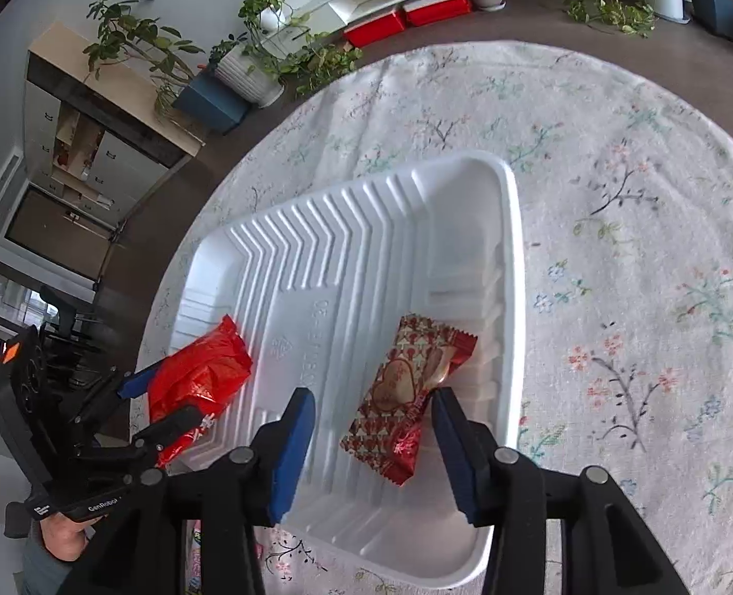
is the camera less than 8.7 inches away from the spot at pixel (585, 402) yes
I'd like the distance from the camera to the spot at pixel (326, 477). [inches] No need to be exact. 6 inches
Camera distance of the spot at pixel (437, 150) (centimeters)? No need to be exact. 20 centimeters
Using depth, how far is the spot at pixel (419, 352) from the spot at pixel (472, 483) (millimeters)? 71 millimeters
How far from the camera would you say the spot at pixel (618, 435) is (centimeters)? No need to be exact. 9 centimeters
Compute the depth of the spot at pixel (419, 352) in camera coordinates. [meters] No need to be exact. 0.13 meters
